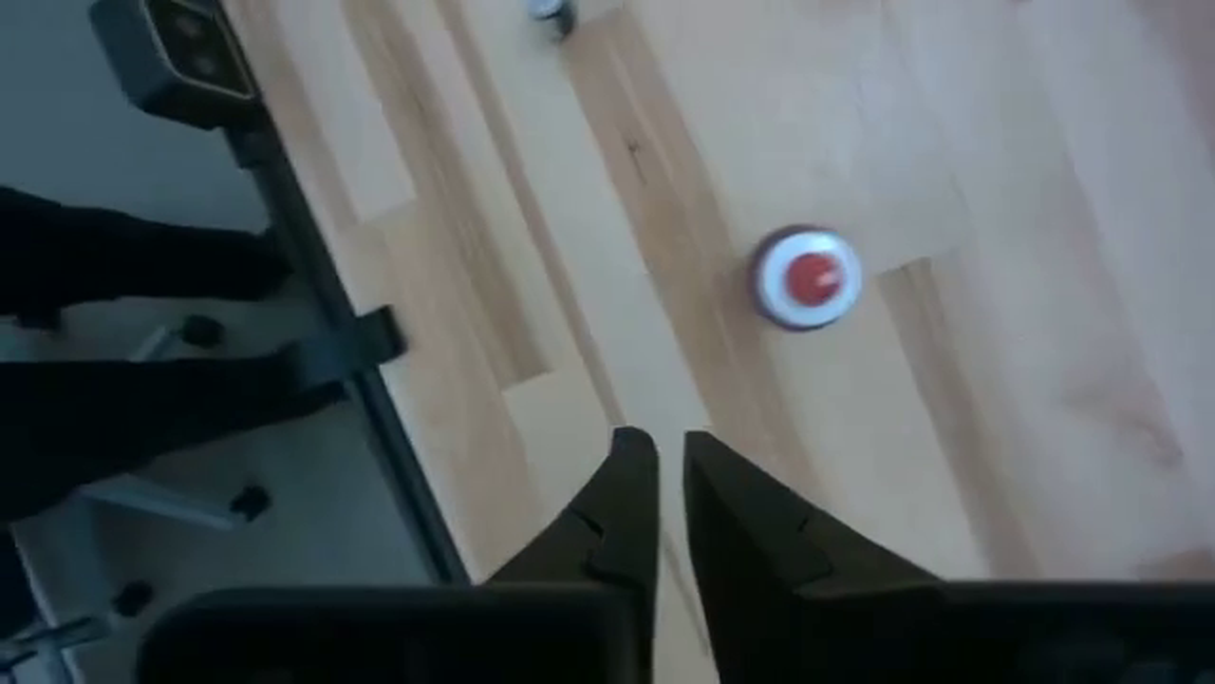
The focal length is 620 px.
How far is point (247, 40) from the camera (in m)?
0.296
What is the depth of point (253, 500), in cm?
123.3
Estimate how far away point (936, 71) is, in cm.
25.3
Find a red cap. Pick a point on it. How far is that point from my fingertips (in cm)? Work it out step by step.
Where the fingertips would meet: pixel (669, 451), depth ≈ 10.9 cm
Red cap: pixel (817, 274), depth ≈ 17.4 cm
Forward = object depth − fingertip depth = 17.4 − 10.9 = 6.5 cm
Right of the fingertips ≈ 4.8 cm
Down from the fingertips ≈ -3.9 cm
Distance = √(forward² + right² + down²) = √(6.5² + 4.8² + (-3.9)²) = 9.0 cm
